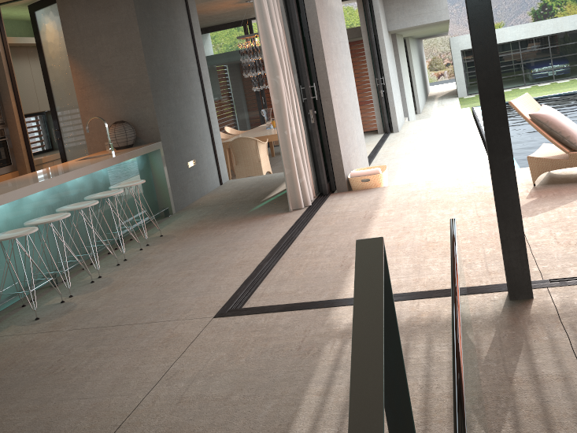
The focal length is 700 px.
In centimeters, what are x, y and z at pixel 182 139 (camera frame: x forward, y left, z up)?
(904, 139, 101)

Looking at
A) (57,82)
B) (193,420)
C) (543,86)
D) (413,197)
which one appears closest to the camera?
(193,420)

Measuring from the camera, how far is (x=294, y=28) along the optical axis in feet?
25.2

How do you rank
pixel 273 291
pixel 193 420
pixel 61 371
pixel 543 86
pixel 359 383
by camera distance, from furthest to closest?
pixel 543 86
pixel 273 291
pixel 61 371
pixel 193 420
pixel 359 383

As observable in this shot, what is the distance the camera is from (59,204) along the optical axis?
6.46m

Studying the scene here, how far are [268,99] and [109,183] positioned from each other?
45.9 ft

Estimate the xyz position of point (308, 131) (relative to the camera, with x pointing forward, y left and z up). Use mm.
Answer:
(8031, -228, 983)

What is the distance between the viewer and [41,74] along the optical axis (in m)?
10.0

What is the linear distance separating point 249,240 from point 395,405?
4590 millimetres

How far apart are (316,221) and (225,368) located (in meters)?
3.26

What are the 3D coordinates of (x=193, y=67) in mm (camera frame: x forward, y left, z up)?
(9727, 1354, 2118)

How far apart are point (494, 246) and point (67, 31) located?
5.91 meters

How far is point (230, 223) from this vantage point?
7302mm

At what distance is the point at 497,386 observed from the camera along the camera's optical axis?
2966mm

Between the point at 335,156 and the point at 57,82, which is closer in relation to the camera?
the point at 335,156

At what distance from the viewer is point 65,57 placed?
874 centimetres

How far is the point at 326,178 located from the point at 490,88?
4.39m

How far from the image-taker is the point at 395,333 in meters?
1.81

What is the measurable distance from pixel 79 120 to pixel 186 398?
6316 mm

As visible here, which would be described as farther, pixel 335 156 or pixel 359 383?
pixel 335 156

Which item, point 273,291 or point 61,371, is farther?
point 273,291

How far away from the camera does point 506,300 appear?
12.7ft

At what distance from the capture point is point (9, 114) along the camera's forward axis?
877 centimetres
